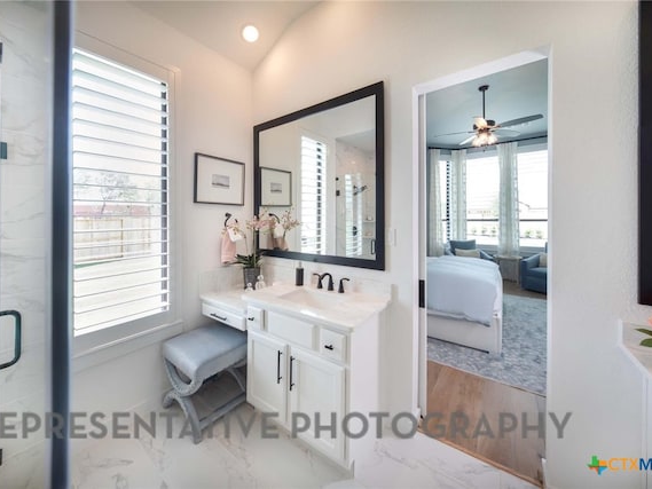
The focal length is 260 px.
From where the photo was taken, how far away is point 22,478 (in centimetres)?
122

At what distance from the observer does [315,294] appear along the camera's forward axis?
195cm

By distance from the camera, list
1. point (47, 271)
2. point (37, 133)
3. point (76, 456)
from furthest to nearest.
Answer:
point (76, 456), point (37, 133), point (47, 271)

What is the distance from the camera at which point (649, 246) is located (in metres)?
1.10

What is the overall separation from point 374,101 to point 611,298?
1595mm

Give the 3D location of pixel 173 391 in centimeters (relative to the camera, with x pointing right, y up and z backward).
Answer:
(-104, -100, -176)

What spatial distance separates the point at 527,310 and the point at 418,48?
13.1ft

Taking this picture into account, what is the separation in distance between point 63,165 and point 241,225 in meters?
1.87

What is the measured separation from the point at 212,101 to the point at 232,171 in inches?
22.0

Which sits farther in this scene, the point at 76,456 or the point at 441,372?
the point at 441,372

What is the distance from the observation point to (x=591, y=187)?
1.21 m

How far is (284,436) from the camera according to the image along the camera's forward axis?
1.68 metres

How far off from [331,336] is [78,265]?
4.84 ft

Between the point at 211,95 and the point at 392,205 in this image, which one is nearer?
the point at 392,205

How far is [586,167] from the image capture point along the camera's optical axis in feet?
3.99

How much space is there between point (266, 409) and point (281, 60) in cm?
268

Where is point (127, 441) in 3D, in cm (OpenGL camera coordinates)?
(-124, -123, -160)

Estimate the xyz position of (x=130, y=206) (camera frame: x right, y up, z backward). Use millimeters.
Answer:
(-1254, 240, -1641)

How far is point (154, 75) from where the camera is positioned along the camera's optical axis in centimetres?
174

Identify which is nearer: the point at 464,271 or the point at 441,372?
the point at 441,372

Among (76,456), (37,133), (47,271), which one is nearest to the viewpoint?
(47,271)

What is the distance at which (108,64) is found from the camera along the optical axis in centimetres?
156

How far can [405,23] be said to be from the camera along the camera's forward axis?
64.8 inches
